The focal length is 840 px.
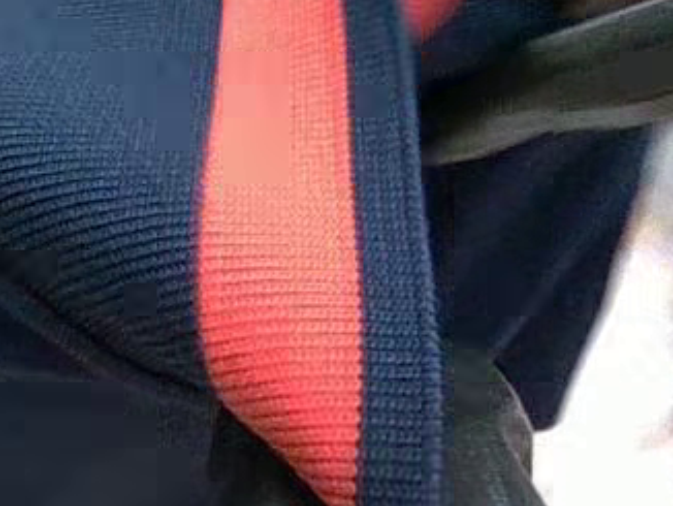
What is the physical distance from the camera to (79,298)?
0.072 m

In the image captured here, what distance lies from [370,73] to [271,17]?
0.052 feet

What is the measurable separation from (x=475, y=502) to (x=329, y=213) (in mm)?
26

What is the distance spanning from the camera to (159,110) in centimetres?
8.0

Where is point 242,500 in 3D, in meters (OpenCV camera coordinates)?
(-0.007, 0.019, 0.061)

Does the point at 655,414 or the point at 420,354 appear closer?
the point at 420,354

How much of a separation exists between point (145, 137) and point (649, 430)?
109.1 cm

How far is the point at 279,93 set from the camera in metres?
0.081

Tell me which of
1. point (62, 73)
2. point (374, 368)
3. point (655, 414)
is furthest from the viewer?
point (655, 414)

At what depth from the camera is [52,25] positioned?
9.2 centimetres

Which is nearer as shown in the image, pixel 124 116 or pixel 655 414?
pixel 124 116

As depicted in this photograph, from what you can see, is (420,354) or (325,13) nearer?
(420,354)

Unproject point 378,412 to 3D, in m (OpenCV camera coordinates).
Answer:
(0.003, 0.012, 0.060)

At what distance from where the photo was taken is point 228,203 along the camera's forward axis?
0.071 metres

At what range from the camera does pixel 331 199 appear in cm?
7.1

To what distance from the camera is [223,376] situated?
65 millimetres

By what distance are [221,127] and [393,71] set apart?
0.056 ft

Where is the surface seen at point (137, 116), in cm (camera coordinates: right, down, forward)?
(-1.9, -1.3, 7.9)

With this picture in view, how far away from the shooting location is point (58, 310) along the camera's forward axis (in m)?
0.076

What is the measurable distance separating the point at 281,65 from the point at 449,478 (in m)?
0.044

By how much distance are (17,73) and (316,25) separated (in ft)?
0.099

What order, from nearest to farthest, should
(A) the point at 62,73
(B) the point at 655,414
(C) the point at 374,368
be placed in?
(C) the point at 374,368 < (A) the point at 62,73 < (B) the point at 655,414

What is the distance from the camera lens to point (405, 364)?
0.061 m
